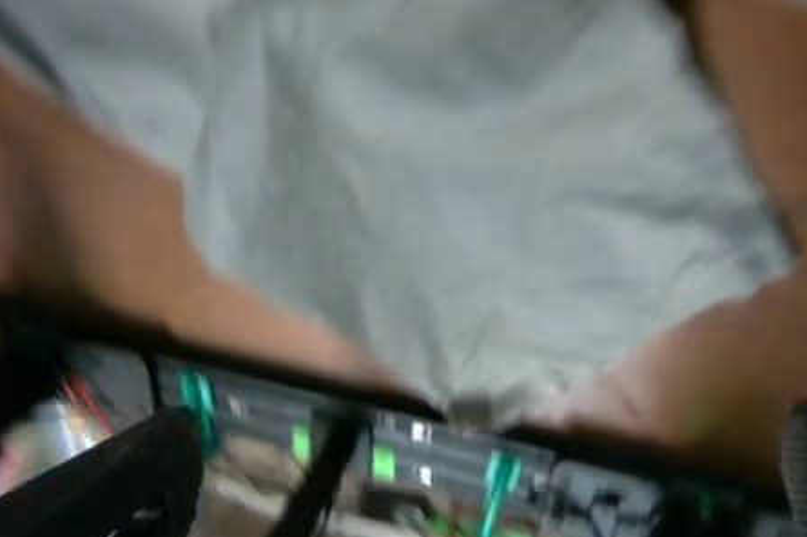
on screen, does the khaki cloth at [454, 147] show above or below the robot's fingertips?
above
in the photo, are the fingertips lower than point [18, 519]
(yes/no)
no
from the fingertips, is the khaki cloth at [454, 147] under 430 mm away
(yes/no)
yes
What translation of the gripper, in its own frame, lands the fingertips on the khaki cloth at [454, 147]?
20 mm left / 25 mm down / 262 mm forward
